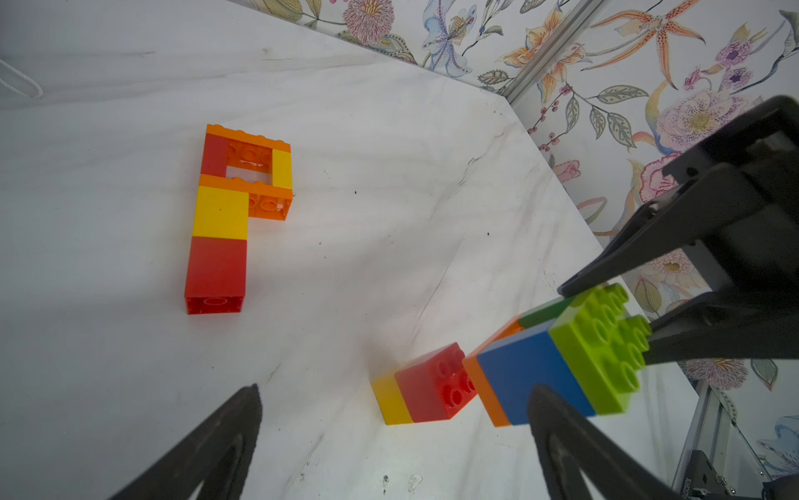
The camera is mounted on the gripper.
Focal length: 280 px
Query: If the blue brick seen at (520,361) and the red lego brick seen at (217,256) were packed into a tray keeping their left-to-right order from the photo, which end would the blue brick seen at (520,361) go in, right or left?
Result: right
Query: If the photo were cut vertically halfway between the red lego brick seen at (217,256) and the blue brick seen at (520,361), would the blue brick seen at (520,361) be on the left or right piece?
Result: right
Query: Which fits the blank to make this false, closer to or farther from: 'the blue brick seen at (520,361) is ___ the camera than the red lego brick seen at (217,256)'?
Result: farther from
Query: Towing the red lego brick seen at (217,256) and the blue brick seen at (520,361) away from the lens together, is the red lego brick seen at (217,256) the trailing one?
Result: no
